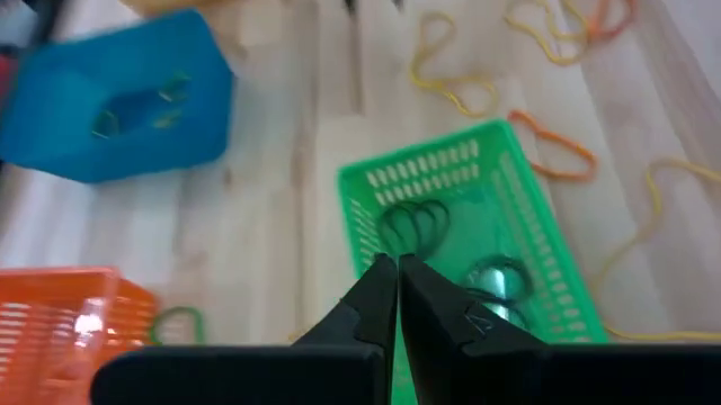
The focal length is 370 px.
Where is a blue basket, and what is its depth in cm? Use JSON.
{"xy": [116, 114], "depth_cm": 38.6}
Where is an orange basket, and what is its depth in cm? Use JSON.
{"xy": [76, 311], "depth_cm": 30.8}
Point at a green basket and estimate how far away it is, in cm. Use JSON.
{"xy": [466, 170], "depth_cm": 25.2}
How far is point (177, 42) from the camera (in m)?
0.344
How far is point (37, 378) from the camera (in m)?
0.293
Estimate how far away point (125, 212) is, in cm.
33.8
